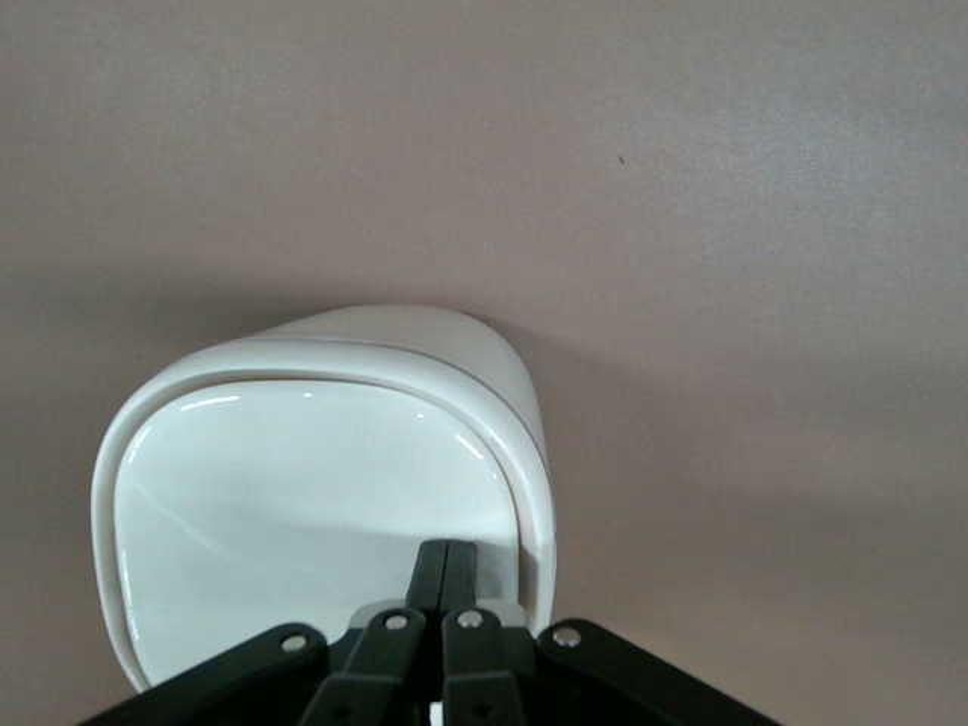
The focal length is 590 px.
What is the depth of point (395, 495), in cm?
14.2
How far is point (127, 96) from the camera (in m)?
0.257
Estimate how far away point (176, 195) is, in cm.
26.6
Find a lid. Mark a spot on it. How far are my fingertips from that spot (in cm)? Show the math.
Where the fingertips would meet: pixel (454, 564), depth: about 15.5 cm
Lid: pixel (277, 502), depth: about 14.5 cm
Forward = object depth - fingertip depth = 14.5 - 15.5 = -1.0 cm
Right of the fingertips: about -4.3 cm
Down from the fingertips: about -1.9 cm
Distance = sqrt(forward^2 + right^2 + down^2) = sqrt((-1.0)^2 + (-4.3)^2 + (-1.9)^2) = 4.8 cm
